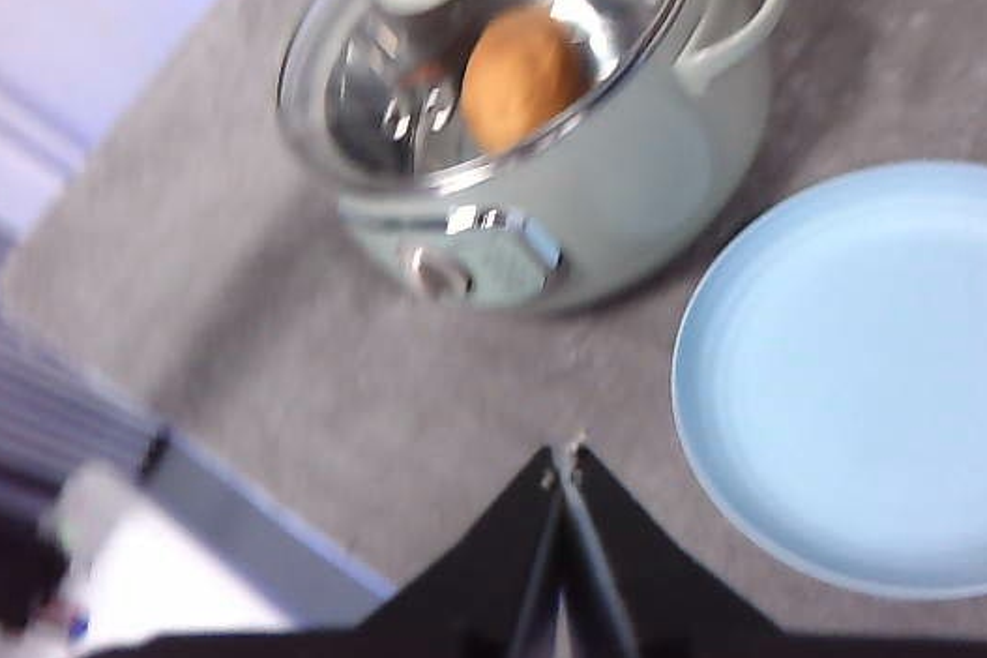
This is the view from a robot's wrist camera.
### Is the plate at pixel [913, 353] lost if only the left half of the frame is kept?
yes

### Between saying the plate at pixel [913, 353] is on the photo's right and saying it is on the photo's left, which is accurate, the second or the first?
the first

